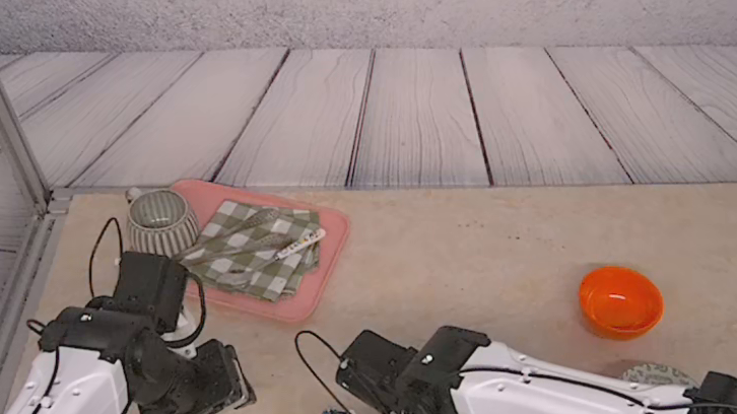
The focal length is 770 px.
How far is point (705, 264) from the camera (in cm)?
114.5
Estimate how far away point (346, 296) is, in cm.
110.7
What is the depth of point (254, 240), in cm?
114.4
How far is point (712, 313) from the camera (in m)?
1.093
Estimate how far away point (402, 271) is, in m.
1.138
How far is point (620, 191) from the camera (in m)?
1.249
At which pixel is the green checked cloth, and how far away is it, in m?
(250, 249), 1.149 m
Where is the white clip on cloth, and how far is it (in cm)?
(310, 235), 114.6 cm
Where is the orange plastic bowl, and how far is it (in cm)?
(623, 302), 105.7 cm
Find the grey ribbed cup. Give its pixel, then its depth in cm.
(159, 219), 118.0 cm
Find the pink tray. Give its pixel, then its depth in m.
(204, 198), 1.258 m
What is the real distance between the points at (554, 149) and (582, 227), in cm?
13.3
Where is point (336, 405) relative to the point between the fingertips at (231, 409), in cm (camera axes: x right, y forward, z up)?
11.6, -4.8, 1.4
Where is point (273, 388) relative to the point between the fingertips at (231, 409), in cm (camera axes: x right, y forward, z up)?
2.6, 16.8, -0.7
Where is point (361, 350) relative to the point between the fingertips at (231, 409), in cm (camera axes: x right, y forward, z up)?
14.3, -12.0, 8.1
